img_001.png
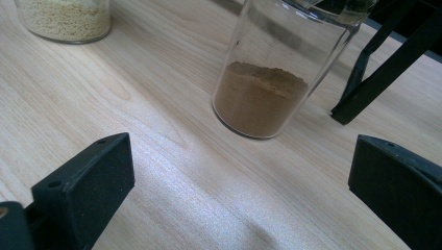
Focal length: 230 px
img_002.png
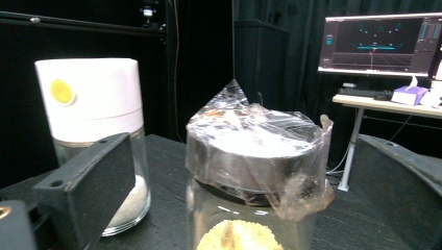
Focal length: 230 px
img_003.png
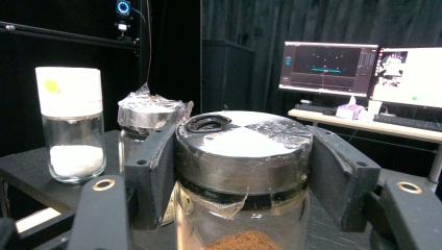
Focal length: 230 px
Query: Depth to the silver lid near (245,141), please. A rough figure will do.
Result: Maybe 8 cm.
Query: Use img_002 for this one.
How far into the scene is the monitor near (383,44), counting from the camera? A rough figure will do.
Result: About 136 cm.
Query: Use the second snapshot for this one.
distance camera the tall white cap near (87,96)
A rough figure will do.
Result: Close to 13 cm.
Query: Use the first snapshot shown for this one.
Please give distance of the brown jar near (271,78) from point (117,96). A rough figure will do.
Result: Looks like 10 cm.
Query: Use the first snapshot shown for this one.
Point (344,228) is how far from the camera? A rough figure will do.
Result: That's 13 cm.
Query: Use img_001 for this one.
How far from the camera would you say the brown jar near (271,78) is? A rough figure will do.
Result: 12 cm, roughly.
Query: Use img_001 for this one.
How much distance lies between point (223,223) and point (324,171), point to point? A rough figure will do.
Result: ~8 cm
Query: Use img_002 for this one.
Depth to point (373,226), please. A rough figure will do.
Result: About 19 cm from the camera.
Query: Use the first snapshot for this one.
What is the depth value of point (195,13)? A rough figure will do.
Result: 25 cm, roughly.
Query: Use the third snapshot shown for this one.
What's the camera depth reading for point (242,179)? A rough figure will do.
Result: Approximately 7 cm.
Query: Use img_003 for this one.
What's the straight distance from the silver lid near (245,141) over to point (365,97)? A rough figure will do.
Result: 178 cm or so.
